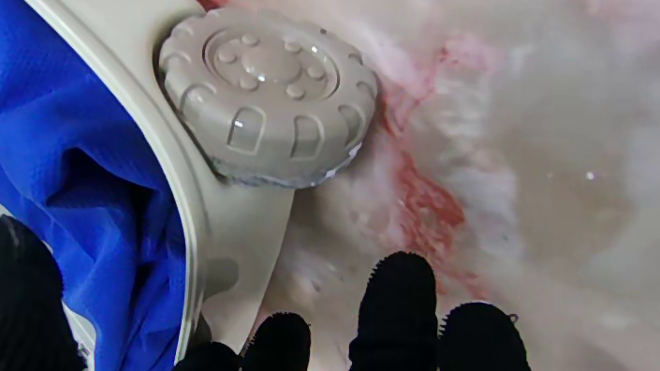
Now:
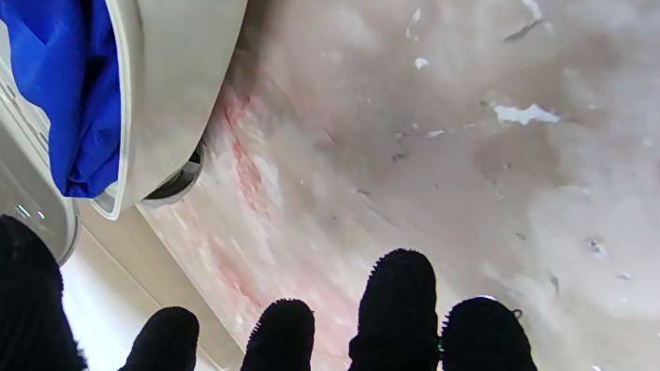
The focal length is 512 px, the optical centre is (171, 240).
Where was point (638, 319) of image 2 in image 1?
out of view
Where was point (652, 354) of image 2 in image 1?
out of view
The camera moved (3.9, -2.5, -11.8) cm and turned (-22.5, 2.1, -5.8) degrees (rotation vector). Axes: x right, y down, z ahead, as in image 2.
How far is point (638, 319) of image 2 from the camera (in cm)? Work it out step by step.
In image 1: out of view, so can't triangulate
Depth ~ 12.6 cm
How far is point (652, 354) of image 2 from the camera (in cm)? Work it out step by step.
In image 1: out of view, so can't triangulate
Depth ~ 12.8 cm
